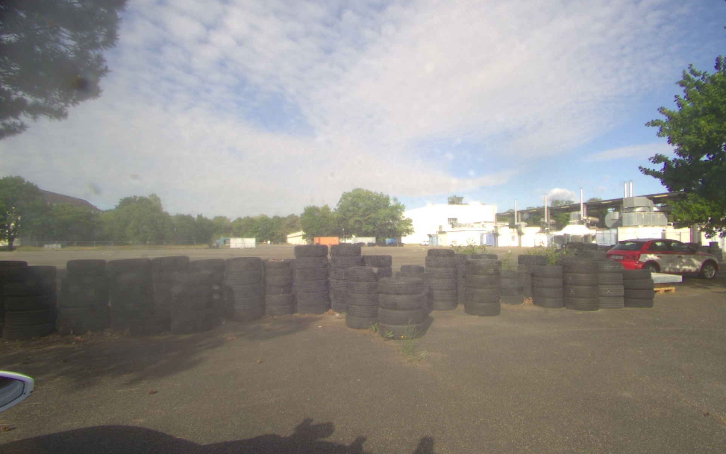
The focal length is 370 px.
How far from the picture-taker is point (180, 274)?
589 centimetres

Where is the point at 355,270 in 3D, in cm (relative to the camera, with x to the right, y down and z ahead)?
(-12, 67, 598)

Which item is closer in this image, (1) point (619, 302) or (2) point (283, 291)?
(2) point (283, 291)

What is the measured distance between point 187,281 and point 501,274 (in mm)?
5500

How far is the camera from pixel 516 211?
2906 inches

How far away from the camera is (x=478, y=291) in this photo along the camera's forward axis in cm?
706

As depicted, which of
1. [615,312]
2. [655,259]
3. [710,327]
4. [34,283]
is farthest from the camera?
[655,259]

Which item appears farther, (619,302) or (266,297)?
(619,302)

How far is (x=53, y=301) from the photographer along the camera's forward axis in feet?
20.0

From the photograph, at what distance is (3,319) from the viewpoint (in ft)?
19.6

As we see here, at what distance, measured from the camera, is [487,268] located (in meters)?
7.00

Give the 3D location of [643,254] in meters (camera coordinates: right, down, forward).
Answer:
(9.83, 0.91, 13.01)

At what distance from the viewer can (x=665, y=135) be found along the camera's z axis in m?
8.93

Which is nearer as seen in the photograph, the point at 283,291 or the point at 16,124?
the point at 283,291

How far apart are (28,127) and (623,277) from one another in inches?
526

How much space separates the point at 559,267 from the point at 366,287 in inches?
228

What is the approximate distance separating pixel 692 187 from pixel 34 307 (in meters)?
16.0

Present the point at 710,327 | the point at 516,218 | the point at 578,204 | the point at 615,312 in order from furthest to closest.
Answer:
the point at 516,218 > the point at 578,204 > the point at 615,312 > the point at 710,327

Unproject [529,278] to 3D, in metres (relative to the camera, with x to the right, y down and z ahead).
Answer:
(3.96, 1.18, 8.80)

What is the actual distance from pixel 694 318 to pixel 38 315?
1143 centimetres

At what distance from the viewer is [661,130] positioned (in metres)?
9.04

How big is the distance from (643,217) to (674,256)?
43054mm

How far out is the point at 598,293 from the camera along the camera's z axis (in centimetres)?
781
